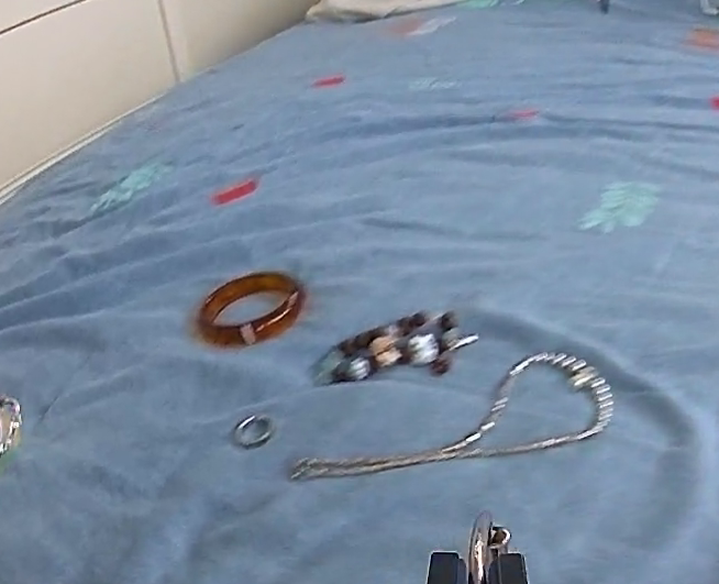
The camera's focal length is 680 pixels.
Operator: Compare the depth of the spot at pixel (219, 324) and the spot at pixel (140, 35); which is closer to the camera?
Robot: spot at pixel (219, 324)
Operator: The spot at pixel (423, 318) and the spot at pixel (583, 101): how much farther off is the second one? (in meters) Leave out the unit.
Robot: 0.333
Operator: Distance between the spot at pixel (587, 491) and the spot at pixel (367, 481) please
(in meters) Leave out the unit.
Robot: 0.105
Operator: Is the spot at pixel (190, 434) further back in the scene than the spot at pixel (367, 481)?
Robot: yes
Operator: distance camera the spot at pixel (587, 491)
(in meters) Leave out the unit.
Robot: 0.282
